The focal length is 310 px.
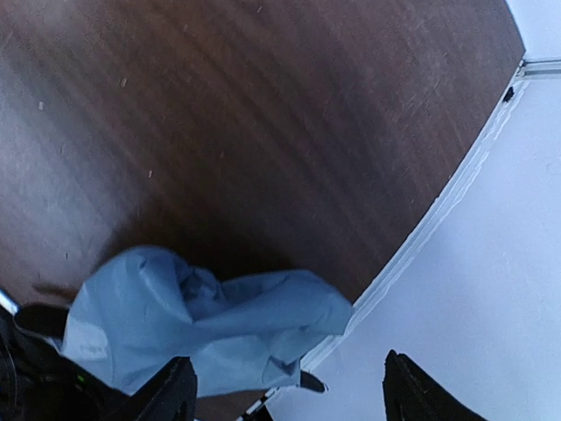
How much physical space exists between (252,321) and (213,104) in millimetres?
141

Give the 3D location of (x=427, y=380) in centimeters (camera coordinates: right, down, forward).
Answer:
(4.1, 4.7, 7.0)

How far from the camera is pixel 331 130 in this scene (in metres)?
0.235

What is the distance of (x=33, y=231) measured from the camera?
0.519 ft

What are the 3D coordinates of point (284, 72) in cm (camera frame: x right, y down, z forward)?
(0.3, -10.1, 21.0)

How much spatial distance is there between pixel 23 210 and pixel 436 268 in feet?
1.250

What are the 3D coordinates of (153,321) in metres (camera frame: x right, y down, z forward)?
(-0.050, 0.044, 0.109)

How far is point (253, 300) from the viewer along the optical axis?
0.437ft

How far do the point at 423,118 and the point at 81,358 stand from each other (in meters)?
0.340

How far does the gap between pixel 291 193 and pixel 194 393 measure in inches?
6.47

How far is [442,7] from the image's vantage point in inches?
10.46

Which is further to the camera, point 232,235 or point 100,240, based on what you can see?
point 232,235

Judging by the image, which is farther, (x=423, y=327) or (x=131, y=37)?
(x=423, y=327)

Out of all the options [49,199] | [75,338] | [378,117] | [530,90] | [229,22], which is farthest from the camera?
[530,90]

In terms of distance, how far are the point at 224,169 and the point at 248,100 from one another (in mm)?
51

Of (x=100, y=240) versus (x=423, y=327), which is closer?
(x=100, y=240)

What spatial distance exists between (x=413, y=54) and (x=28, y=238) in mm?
361

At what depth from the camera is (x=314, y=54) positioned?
21.7cm

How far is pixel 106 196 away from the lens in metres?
0.177

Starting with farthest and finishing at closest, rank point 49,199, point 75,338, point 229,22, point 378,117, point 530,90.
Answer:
point 530,90, point 378,117, point 229,22, point 49,199, point 75,338

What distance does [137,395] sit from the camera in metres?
0.066

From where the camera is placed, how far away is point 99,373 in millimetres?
134

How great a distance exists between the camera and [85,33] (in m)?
0.148
